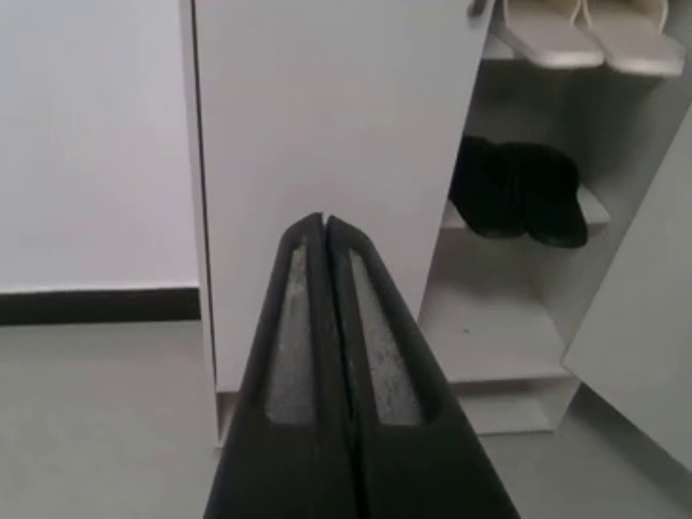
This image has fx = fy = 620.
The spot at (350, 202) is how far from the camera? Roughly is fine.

Approximately 23 in.

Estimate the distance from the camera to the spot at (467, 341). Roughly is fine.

Approximately 34 in.

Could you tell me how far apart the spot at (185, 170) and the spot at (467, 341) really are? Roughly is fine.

Approximately 18 in.

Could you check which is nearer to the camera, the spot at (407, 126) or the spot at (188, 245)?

The spot at (407, 126).

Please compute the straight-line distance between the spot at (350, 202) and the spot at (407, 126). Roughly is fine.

Approximately 3 in.

